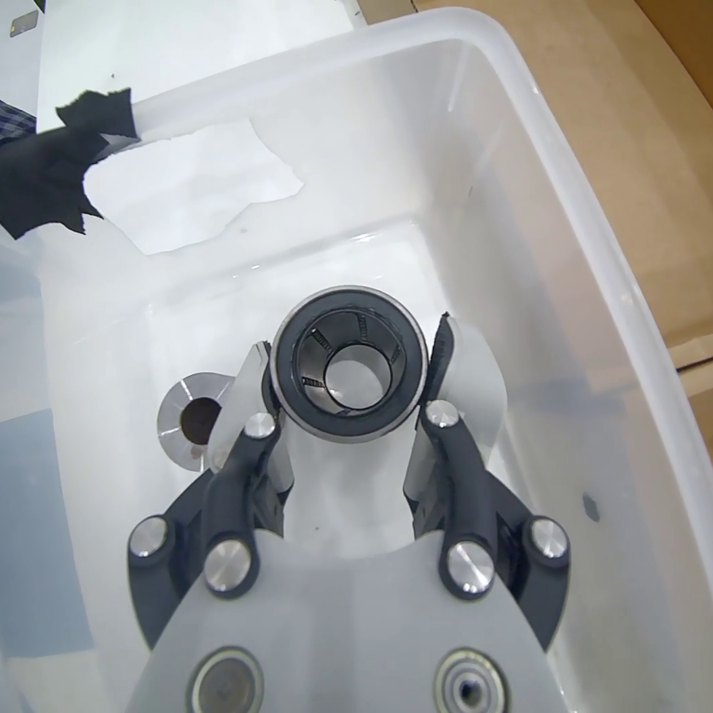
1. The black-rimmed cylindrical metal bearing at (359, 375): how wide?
Approximately 49 millimetres
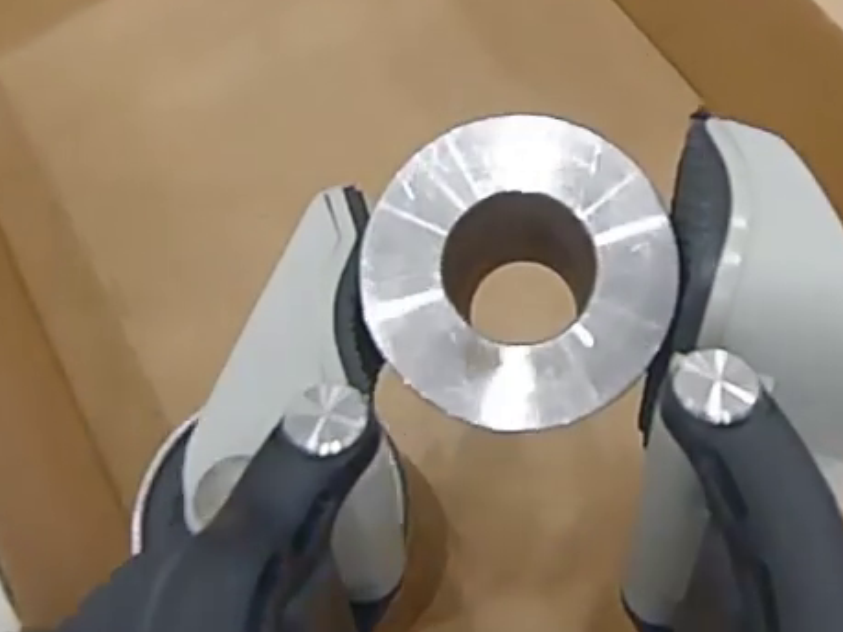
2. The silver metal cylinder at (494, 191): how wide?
Approximately 38 millimetres
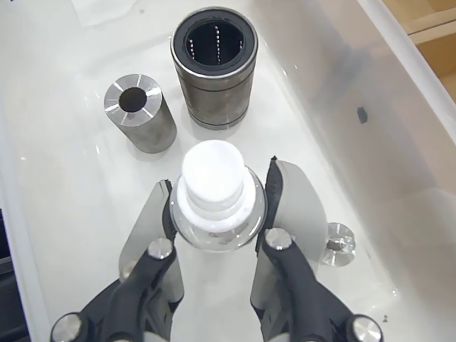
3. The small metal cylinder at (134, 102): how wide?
Approximately 34 millimetres
